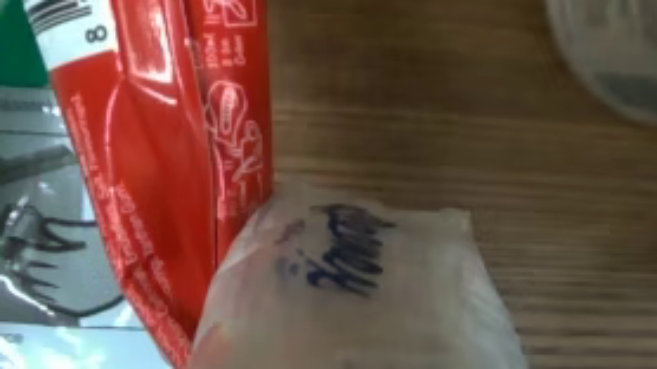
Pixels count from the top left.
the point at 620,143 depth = 187 millimetres
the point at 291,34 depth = 166 millimetres
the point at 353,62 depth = 170 millimetres
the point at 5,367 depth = 158 millimetres
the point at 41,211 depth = 152 millimetres
